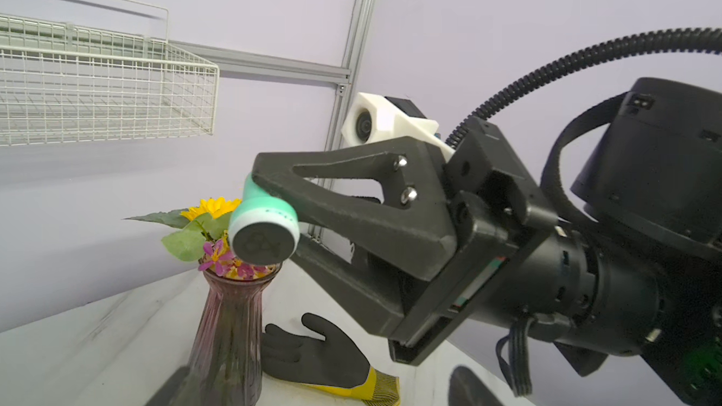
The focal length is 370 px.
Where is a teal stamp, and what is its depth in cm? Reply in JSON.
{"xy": [264, 232], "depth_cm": 13.2}
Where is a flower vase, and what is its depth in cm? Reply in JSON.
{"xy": [230, 350], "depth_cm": 43.5}
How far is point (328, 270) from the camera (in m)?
0.149
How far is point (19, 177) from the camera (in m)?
0.487
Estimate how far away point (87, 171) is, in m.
0.545
